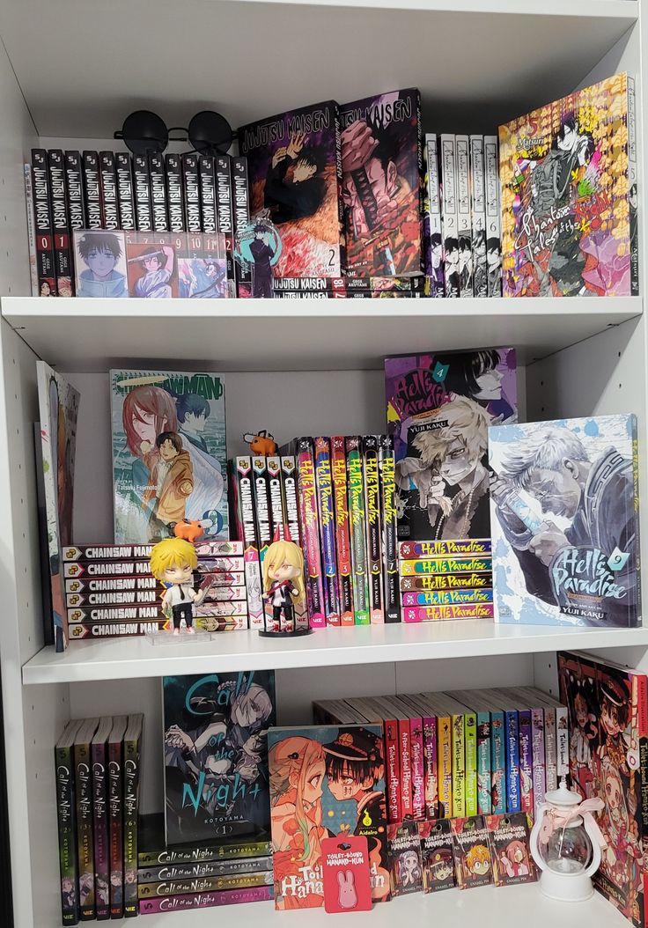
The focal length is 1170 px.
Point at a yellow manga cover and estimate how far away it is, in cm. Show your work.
Pixel: (572, 195)
Endpoints: (559, 295), (585, 87)
Size in the image = √((585 - 559)² + (295 - 87)²) = 210 px
True size ≈ 21.1 cm
Distance = focal length · true size / size in the image = 1170 · 21.1 / 210 = 117.6 cm
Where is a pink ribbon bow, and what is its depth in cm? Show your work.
Pixel: (568, 817)
Endpoints: (541, 825), (602, 807)
Size in the image = √((602 - 541)² + (825 - 807)²) = 64 px
True size ≈ 6.7 cm
Distance = focal length · true size / size in the image = 1170 · 6.7 / 64 = 122.5 cm
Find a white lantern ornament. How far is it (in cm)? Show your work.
Pixel: (567, 844)
Endpoints: (563, 779), (567, 901)
Size in the image = √((567 - 563)² + (901 - 779)²) = 122 px
True size ≈ 12.6 cm
Distance = focal length · true size / size in the image = 1170 · 12.6 / 122 = 120.8 cm
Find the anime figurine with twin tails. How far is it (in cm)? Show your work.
Pixel: (284, 583)
Endpoints: (284, 526), (285, 634)
Size in the image = √((285 - 284)² + (634 - 526)²) = 108 px
True size ≈ 10.8 cm
Distance = focal length · true size / size in the image = 1170 · 10.8 / 108 = 117.0 cm
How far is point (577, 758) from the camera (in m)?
1.269
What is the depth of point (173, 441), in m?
1.258
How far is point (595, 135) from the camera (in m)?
1.161
